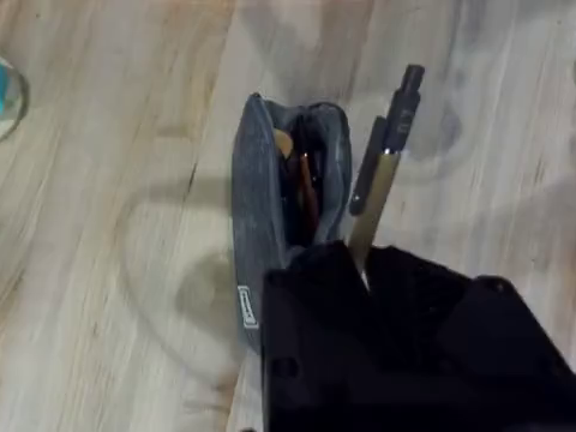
Guess how far the point at (234,22) is from the lens. I need it in centimetres. Roughly 44.5 centimetres from the viewpoint.
Tell me how far into the scene the point at (185,138) sits, measured from the camera. I need it in centimetres. Its depth is about 43.1 centimetres.
From where this photo was taken, how far away is the point at (29,112)? I need it in centimetres. Its depth is about 42.0 centimetres.
